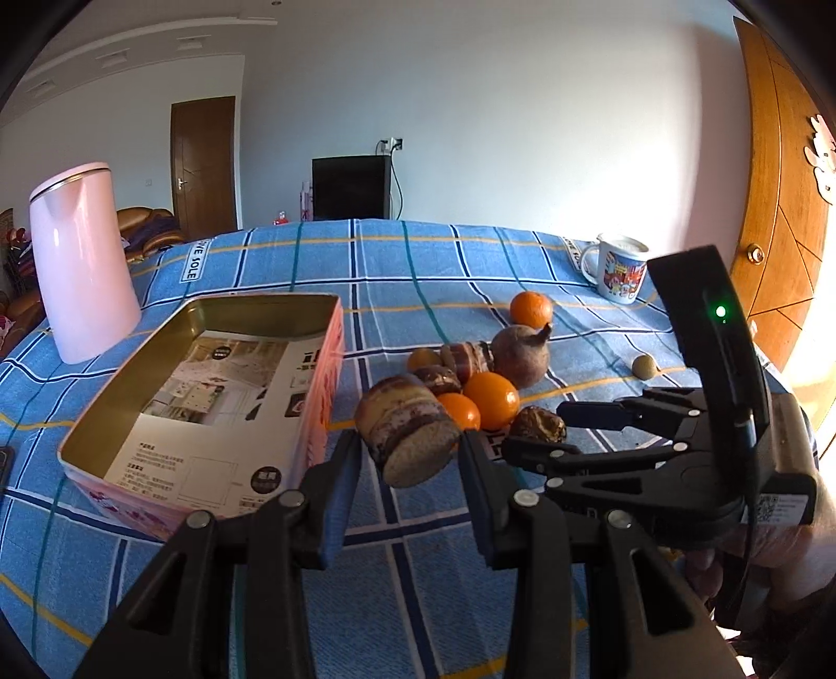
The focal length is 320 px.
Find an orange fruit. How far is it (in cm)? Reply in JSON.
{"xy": [491, 392], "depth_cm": 19.1}
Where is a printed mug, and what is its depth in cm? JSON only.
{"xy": [619, 269], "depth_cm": 40.1}
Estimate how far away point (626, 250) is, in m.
0.376
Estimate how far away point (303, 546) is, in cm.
6.3
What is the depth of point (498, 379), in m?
0.198
